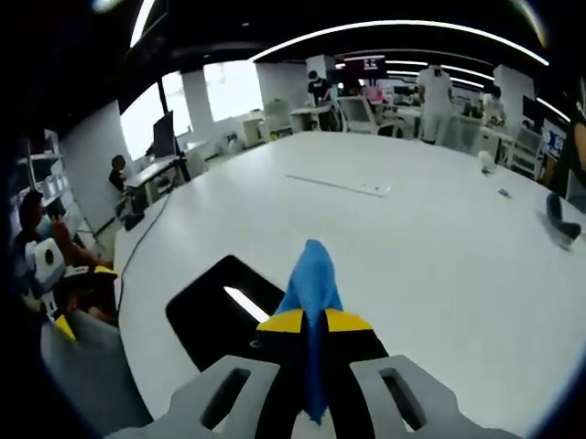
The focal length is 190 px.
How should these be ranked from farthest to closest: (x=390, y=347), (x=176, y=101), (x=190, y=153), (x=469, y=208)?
1. (x=176, y=101)
2. (x=190, y=153)
3. (x=469, y=208)
4. (x=390, y=347)

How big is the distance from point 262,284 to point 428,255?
0.824 ft

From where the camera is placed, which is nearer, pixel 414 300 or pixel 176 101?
pixel 414 300

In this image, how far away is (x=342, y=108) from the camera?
1.81m

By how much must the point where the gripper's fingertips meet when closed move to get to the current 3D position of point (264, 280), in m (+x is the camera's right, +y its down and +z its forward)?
(-0.069, 0.024, 0.131)

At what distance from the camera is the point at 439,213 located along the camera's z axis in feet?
1.08

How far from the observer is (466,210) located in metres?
0.32

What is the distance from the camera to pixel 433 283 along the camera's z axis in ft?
0.70

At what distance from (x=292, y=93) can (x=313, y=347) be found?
6.50 meters

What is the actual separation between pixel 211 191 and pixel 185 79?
16.634 ft

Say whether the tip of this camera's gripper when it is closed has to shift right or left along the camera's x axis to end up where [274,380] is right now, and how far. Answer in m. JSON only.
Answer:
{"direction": "left", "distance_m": 0.022}

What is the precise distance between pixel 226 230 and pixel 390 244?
1.039ft

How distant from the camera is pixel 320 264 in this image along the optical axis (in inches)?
5.02

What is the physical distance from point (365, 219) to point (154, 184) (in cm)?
258.8

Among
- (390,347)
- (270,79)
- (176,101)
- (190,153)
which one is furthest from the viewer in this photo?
(270,79)

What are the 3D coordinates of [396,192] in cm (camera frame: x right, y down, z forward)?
(21.1, -7.4, 41.3)

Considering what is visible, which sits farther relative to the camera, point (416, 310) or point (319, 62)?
point (319, 62)

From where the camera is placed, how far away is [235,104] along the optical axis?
420.1 cm

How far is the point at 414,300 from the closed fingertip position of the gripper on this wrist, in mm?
152

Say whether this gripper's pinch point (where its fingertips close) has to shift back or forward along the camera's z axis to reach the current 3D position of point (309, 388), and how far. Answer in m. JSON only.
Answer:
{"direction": "back", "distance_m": 0.054}

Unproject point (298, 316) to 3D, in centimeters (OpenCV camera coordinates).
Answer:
(-0.4, 5.0, 9.5)

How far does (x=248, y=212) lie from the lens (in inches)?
16.79

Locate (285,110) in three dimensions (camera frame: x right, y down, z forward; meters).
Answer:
(-0.399, -2.223, 3.295)

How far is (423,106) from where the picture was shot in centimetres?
158.1

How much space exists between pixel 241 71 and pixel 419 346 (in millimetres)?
6029

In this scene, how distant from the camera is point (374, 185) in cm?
45.3

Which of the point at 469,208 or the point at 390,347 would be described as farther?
the point at 469,208
